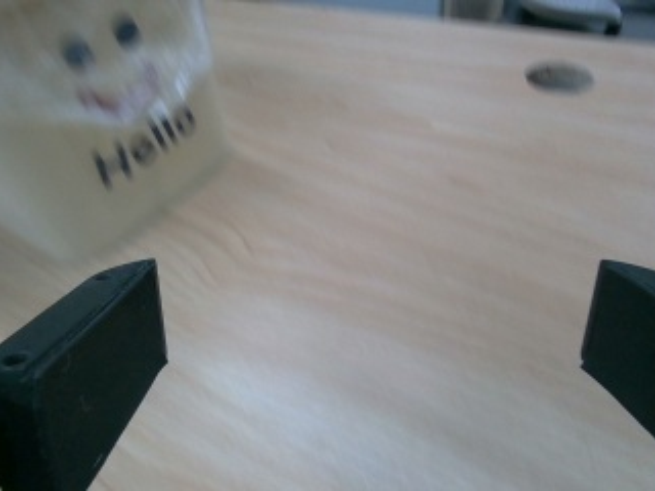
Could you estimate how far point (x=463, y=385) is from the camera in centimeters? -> 18.5 centimetres
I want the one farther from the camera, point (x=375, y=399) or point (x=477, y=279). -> point (x=477, y=279)
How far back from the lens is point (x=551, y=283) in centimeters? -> 21.6 centimetres
